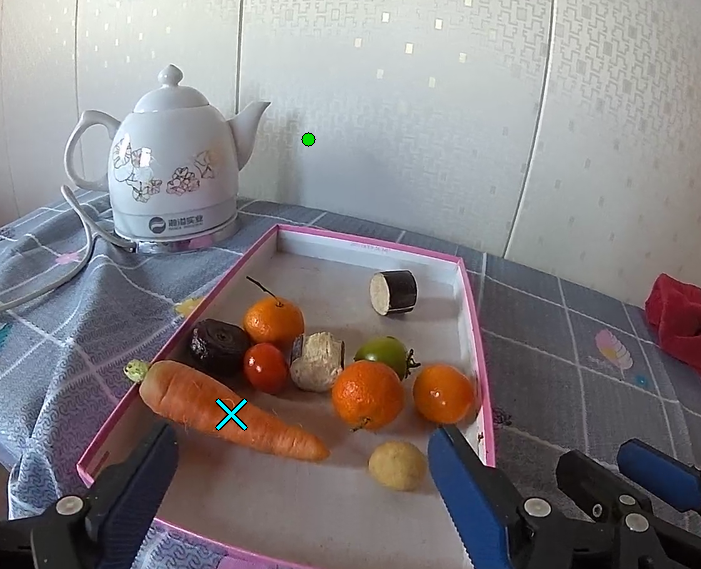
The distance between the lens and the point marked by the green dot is forty-eight centimetres.
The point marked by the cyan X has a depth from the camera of seventeen centimetres.
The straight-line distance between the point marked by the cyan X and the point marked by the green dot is forty centimetres.
